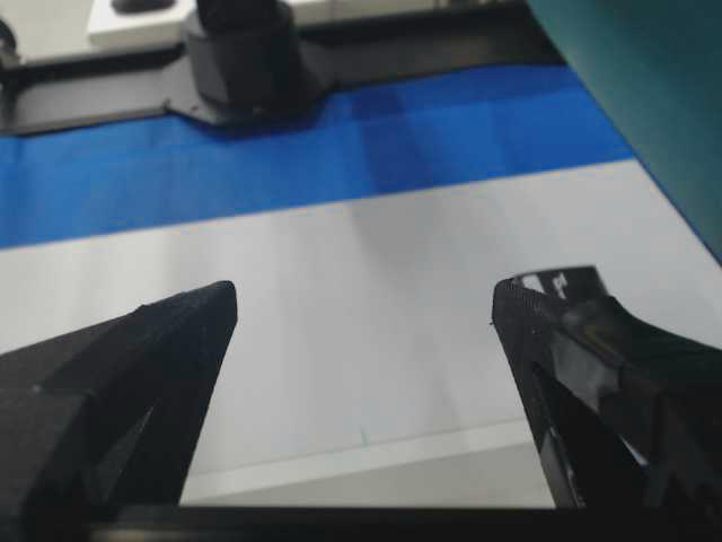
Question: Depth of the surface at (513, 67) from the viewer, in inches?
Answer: 33.5 in

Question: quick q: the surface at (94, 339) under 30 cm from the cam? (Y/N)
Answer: Y

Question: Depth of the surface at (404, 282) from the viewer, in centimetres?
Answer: 48.3 cm

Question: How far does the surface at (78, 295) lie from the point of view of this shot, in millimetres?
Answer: 495 mm

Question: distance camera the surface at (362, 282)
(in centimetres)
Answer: 48.5 cm

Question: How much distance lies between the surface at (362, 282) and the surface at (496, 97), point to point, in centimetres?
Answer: 40.6 cm

